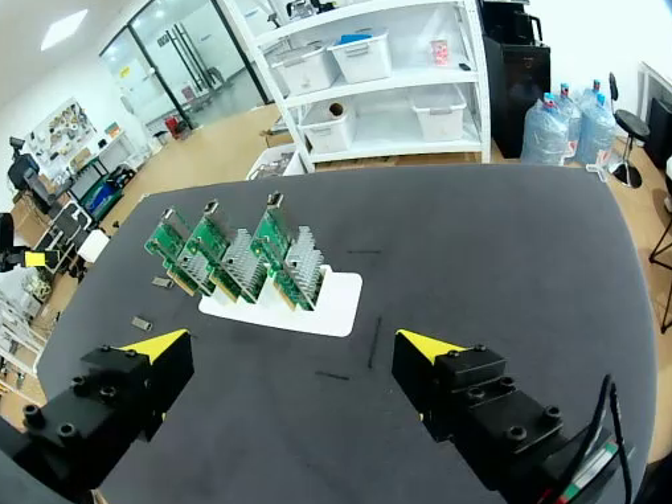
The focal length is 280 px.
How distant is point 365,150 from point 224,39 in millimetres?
2590

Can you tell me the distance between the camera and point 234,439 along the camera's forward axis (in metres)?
0.238

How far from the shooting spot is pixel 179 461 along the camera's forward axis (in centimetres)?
22.4

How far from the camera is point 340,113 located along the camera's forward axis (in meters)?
1.433

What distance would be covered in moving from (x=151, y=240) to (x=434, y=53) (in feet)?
5.001

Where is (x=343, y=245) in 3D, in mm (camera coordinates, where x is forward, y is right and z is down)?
(374, 10, -9)

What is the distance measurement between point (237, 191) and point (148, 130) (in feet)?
14.389

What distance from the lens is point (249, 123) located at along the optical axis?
2.791 metres

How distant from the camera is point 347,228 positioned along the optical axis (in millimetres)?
393

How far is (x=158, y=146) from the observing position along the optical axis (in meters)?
3.471

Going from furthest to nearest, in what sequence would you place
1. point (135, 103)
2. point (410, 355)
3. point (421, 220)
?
point (135, 103)
point (421, 220)
point (410, 355)

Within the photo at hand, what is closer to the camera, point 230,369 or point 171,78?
point 230,369

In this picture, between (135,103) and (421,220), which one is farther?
(135,103)

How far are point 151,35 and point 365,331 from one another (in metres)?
4.186

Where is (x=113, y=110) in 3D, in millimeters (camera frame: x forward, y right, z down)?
(2745, -3248, -2096)

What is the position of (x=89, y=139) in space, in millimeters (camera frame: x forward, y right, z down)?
(2457, -3329, -1522)

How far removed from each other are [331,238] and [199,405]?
0.931 ft

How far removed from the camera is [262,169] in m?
1.717

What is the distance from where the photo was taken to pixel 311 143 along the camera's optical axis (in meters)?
1.692

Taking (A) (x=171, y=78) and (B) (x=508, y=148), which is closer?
(B) (x=508, y=148)

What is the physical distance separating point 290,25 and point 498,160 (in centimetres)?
133.9

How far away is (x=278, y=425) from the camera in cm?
24.3

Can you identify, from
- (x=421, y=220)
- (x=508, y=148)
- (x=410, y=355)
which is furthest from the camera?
(x=508, y=148)
